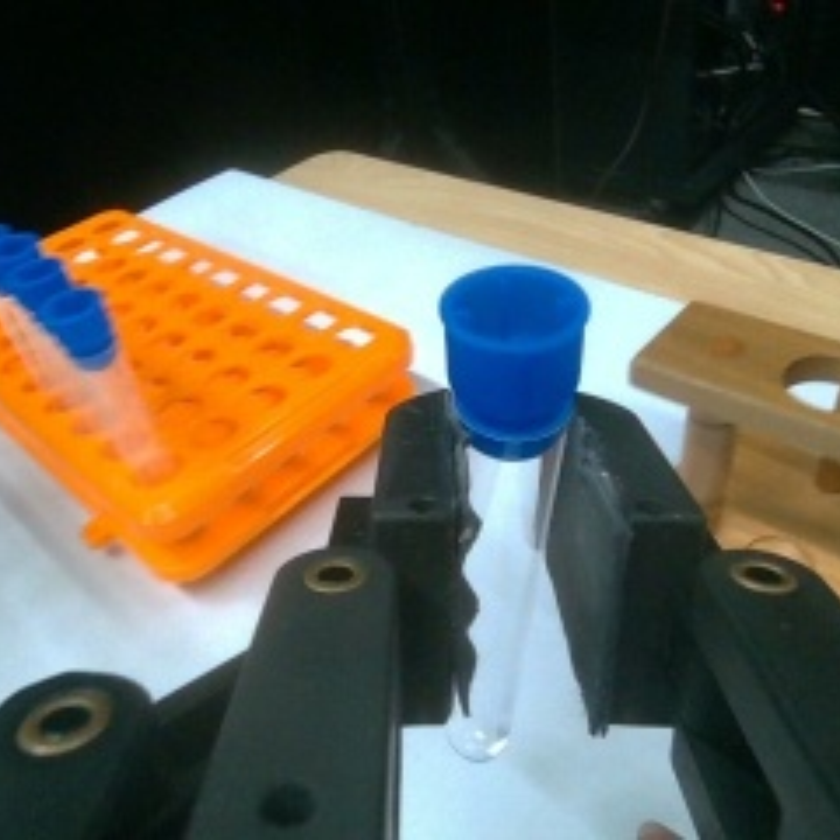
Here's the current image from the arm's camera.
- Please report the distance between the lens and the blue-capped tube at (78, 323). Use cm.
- 20 cm
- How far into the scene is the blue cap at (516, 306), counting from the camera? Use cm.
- 7 cm
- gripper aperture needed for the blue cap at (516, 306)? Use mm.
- 12 mm
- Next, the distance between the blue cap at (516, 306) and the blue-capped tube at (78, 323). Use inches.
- 6 in
